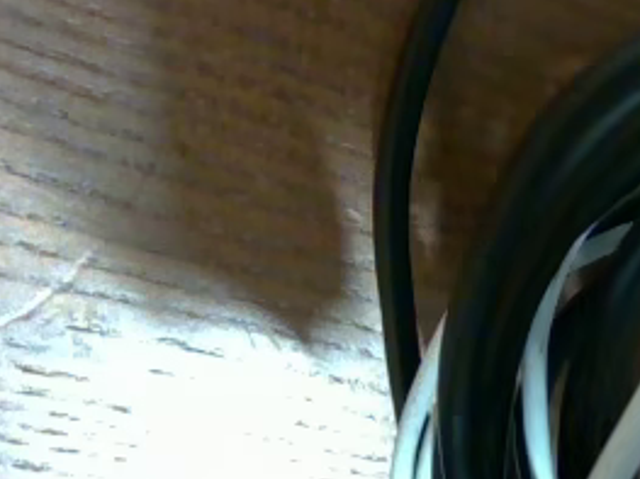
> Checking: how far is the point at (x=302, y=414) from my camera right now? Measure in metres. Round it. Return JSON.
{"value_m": 0.12}
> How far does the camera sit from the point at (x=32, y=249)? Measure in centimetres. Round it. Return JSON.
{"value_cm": 11}
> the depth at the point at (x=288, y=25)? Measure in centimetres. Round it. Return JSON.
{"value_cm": 10}
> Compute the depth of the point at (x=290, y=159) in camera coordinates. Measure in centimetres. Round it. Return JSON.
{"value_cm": 11}
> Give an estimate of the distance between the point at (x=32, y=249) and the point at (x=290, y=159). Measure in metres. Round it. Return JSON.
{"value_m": 0.03}
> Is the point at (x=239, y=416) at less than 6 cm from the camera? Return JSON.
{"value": false}
